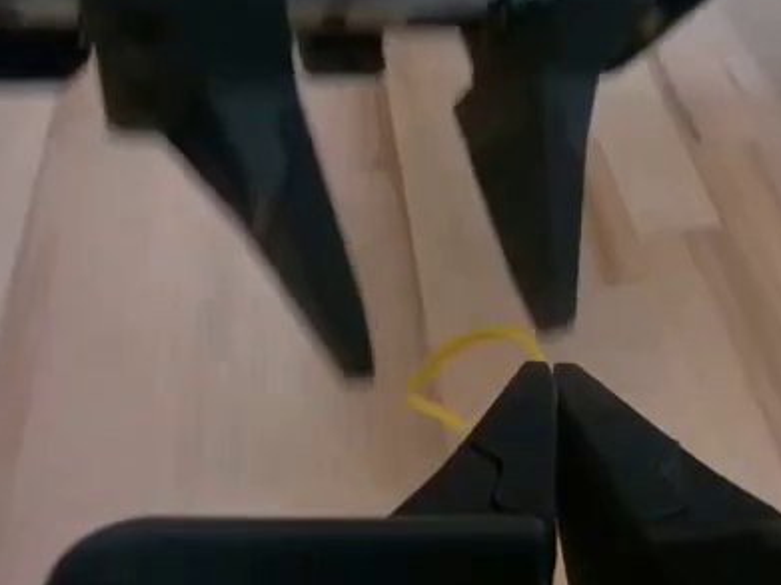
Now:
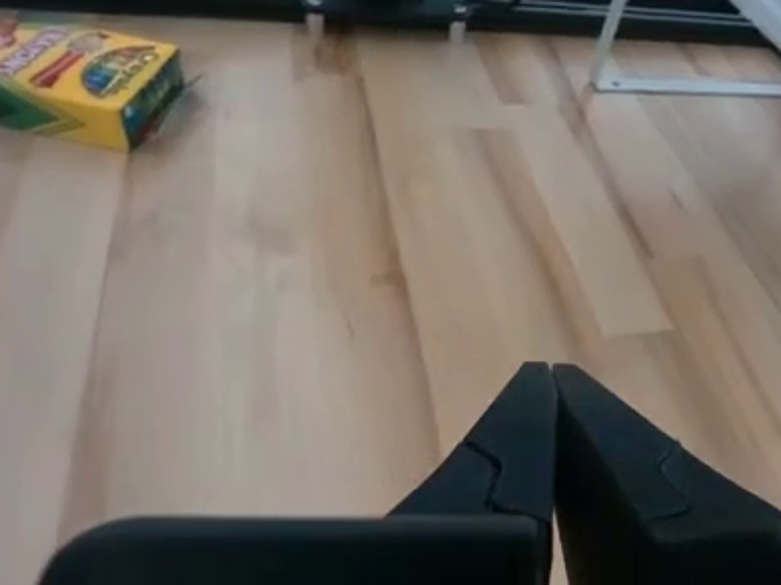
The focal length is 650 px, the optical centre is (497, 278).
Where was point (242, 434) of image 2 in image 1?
[194, 338]
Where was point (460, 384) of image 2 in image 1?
[458, 284]
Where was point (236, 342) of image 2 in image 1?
[194, 232]
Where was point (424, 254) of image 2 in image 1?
[423, 134]
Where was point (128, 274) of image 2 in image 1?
[72, 154]
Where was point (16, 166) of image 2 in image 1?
out of view
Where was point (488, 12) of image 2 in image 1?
out of view
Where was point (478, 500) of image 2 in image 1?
on the gripper
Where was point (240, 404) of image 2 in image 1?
[194, 303]
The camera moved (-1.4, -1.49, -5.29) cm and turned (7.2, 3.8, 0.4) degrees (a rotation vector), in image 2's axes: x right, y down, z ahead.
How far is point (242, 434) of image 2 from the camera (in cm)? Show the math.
In image 1: (194, 338)
Lens distortion: small
Corrected for the turn = (194, 338) rotated by (-7.2, -3.8, -0.4) degrees = (134, 428)
Parallax in x = 134 - 242 = -108 px
Pixels from centre = 134 - 497 = -363 px
Depth = (focal length * move right - pixels from centre * move ahead) / parallax = (650 * (-1.4) - (-363) * (-5.29)) / (-108) = (-910 - 1920.27) / (-108) = -2830.27 / (-108) = 26.2 cm
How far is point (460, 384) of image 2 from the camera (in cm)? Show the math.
In image 1: (458, 284)
Lens distortion: small
Corrected for the turn = (458, 284) rotated by (-7.2, -3.8, -0.4) degrees = (414, 367)
Parallax in x = 414 - 460 = -46 px
Pixels from centre = 414 - 497 = -83 px
Depth = (focal length * move right - pixels from centre * move ahead) / parallax = (650 * (-1.4) - (-83) * (-5.29)) / (-46) = (-910 - 439.07) / (-46) = -1349.07 / (-46) = 29.3 cm
